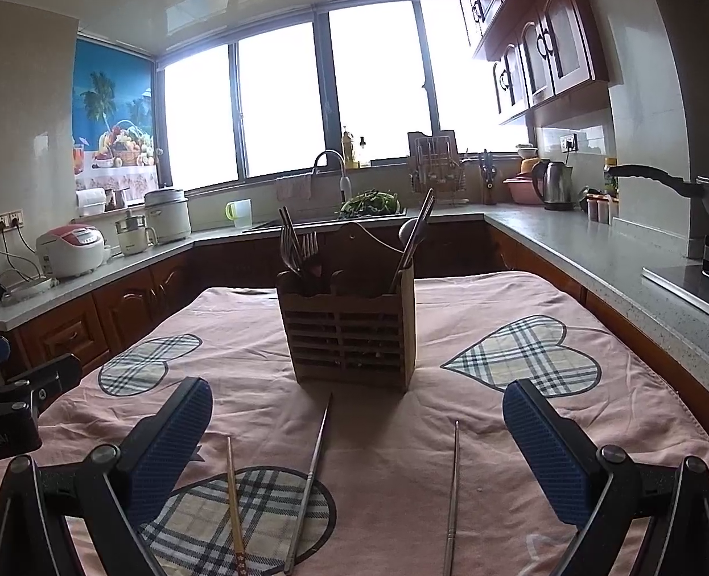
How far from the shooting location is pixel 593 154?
3.821 feet

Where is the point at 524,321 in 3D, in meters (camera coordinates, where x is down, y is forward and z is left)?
(0.051, 0.470, -0.249)

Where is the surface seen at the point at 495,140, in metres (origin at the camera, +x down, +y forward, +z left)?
(-0.918, 1.925, -0.883)

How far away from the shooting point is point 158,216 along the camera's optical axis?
161.2 cm

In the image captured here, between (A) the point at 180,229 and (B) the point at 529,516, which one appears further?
(A) the point at 180,229

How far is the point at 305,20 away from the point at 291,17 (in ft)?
0.357

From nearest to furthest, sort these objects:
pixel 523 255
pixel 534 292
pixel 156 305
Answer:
pixel 534 292 → pixel 523 255 → pixel 156 305

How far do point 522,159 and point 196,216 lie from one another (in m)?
2.073

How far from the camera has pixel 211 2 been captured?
4.883 ft

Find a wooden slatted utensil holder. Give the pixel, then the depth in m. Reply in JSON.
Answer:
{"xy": [351, 329], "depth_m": 0.368}

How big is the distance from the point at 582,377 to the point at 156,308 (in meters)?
1.498

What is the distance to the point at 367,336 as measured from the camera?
1.195 feet

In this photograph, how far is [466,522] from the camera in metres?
0.194

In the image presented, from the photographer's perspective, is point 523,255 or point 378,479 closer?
point 378,479

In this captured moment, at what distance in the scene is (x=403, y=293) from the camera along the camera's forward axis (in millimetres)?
348

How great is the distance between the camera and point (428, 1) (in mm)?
1694

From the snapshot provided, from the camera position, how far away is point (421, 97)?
6.335 feet

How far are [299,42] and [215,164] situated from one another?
1.036 metres
